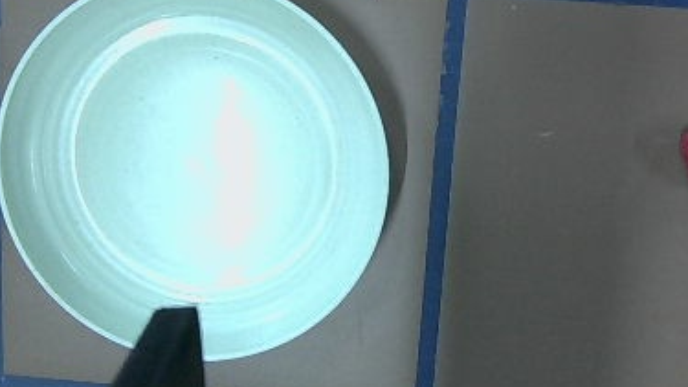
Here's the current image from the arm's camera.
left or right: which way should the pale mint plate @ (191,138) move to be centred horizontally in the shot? right
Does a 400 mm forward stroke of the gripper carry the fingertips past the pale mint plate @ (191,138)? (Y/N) Y
